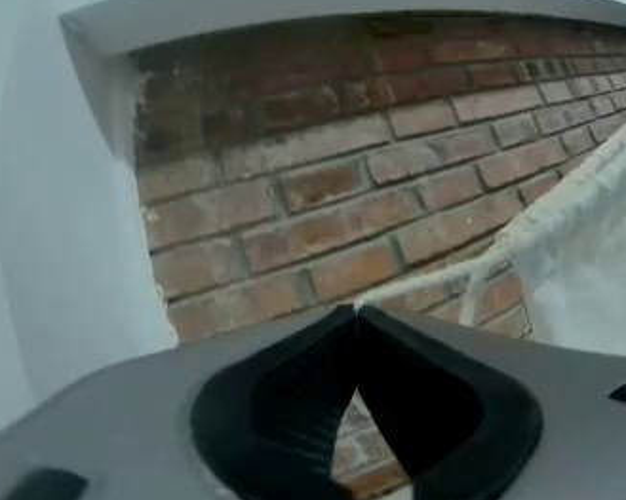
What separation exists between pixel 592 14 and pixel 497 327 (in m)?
0.79

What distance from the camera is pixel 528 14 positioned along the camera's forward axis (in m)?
0.40

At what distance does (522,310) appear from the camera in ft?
1.29

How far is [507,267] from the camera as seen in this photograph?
0.39 m

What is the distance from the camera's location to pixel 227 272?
13.92 inches

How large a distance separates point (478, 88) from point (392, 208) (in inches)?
11.01

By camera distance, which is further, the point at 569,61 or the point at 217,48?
the point at 569,61

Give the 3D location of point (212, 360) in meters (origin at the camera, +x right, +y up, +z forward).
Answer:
(-0.028, -0.031, 0.081)

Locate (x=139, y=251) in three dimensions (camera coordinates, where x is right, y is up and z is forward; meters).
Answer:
(-0.207, -0.011, 0.334)

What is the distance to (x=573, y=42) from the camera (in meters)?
0.42

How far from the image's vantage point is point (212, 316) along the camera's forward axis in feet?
1.15

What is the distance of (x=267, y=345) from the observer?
89 mm

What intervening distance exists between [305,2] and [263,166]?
0.730ft

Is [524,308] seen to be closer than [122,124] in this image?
No

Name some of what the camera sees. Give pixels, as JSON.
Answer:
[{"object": "bag", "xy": [619, 236]}]

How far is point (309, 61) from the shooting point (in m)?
0.36

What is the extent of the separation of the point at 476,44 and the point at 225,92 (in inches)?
18.24
